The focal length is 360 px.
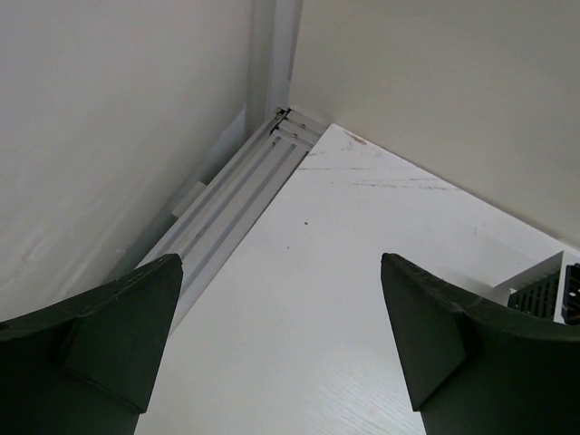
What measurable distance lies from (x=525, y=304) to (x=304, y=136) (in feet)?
1.364

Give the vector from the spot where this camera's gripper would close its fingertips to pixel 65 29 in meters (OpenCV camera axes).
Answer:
(-0.167, -0.163, 0.117)

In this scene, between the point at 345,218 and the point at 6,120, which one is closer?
the point at 6,120

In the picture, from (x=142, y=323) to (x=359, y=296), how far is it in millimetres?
395

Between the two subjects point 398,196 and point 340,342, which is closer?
point 340,342

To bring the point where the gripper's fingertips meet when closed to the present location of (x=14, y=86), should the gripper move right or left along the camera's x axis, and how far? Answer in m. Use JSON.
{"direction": "left", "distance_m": 0.194}

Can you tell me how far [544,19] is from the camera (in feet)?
1.229

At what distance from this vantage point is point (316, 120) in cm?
64.4

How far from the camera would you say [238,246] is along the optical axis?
19.27 inches

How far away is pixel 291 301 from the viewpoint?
460 mm

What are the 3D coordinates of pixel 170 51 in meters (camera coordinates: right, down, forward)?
(-0.137, -0.193, 0.397)

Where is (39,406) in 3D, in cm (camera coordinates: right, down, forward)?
(-4.9, 3.5, 6.8)

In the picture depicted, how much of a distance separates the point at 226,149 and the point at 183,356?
0.415m

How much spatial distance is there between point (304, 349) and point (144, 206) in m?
0.301

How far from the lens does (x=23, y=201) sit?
0.305 metres

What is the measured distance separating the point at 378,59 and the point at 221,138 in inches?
12.01

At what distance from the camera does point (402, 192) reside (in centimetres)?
57.7

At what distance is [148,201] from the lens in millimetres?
513

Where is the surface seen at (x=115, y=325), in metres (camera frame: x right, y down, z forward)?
(-0.047, 0.028, 0.094)

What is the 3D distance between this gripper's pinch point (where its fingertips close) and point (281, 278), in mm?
330

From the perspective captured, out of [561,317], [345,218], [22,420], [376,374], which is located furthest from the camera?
[345,218]

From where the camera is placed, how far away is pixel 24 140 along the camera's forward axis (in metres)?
0.279

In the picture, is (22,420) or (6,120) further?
(6,120)

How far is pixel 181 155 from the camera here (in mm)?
543

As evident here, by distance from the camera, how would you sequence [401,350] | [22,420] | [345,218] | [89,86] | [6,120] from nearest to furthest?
[22,420]
[401,350]
[6,120]
[89,86]
[345,218]

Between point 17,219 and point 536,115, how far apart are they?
0.589 meters

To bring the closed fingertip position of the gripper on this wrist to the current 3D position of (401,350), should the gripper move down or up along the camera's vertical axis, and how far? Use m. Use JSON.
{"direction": "down", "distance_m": 0.027}
